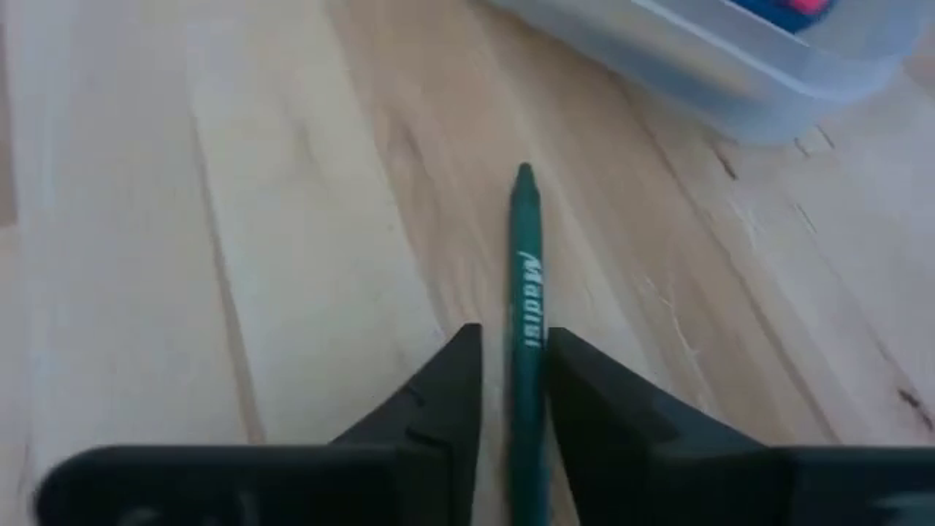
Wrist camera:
vertical end effector jog to the green crayon seen at (522, 298) in wrist frame: 0.7 inches up.
the green crayon seen at (522, 298) camera depth: 3.7 inches.
